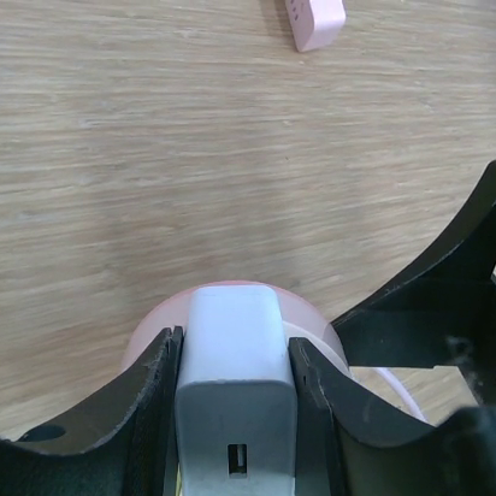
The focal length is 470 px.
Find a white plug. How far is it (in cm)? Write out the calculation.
Location: (237, 397)
Endpoints: (176, 408), (296, 408)
Size in the image = 296 − 176 = 120 px
Real size ≈ 2.9 cm
Distance from the camera = focal length × real size / size in the image = 470 × 2.9 / 120 = 11.4 cm
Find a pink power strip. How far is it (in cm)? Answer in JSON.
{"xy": [317, 21], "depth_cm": 34.1}
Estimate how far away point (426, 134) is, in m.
0.456
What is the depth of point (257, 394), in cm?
11.4
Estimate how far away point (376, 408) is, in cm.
9.0
